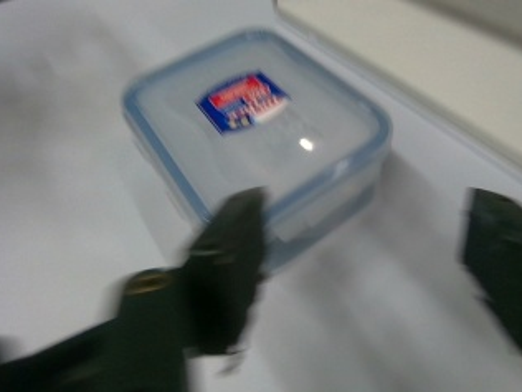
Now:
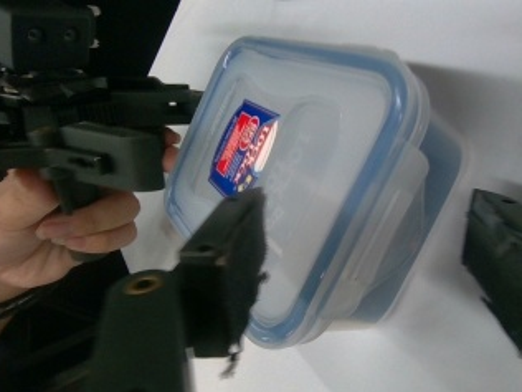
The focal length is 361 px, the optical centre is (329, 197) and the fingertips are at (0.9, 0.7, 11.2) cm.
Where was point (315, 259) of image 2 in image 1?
[286, 194]
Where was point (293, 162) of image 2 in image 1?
[292, 130]
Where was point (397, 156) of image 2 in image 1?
[368, 163]
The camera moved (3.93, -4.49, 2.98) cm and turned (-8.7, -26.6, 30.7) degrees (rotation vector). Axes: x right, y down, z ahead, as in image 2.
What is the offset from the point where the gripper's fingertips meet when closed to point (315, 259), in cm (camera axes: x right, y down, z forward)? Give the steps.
In image 1: (286, 194)
Lens distortion: small
Without the rotation = (286, 194) rotated by (8.7, 26.6, -30.7) degrees = (441, 116)
Disparity in y = 116 - 259 = -143 px
Pixels from centre = 116 - 197 = -81 px
Depth = (focal length * move down - pixels from centre * move ahead) / disparity = (361 * (-4.49) - (-81) * 2.98) / (-143) = (-1620.89 - (-241.38)) / (-143) = -1379.51 / (-143) = 9.6 cm
Right of the camera = (x - centre x) * depth / focal length = (315 - 329) * 9.6 / 361 = -0.4 cm
Down from the camera = (y - centre y) * depth / focal length = (259 - 197) * 9.6 / 361 = 1.6 cm
Offset = (right, down, depth) - fingertips = (-0.4, 1.6, 9.6) - (0.9, 0.7, 11.2) = (-1.3, 0.9, -1.6) cm
Between the fingers? yes
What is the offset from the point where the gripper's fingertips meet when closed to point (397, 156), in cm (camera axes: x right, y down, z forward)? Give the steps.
In image 1: (368, 163)
Lens distortion: small
Without the rotation = (368, 163) rotated by (8.7, 26.6, -30.7) degrees = (510, 29)
Disparity in y = 29 - 156 = -127 px
Pixels from centre = 29 - 197 = -168 px
Depth = (focal length * move down - pixels from centre * move ahead) / disparity = (361 * (-4.49) - (-168) * 2.98) / (-127) = (-1620.89 - (-500.64)) / (-127) = -1120.25 / (-127) = 8.8 cm
Right of the camera = (x - centre x) * depth / focal length = (397 - 329) * 8.8 / 361 = 1.7 cm
Down from the camera = (y - centre y) * depth / focal length = (156 - 197) * 8.8 / 361 = -1.0 cm
Offset = (right, down, depth) - fingertips = (1.7, -1.0, 8.8) - (0.9, 0.7, 11.2) = (0.8, -1.7, -2.4) cm
Between the fingers? no
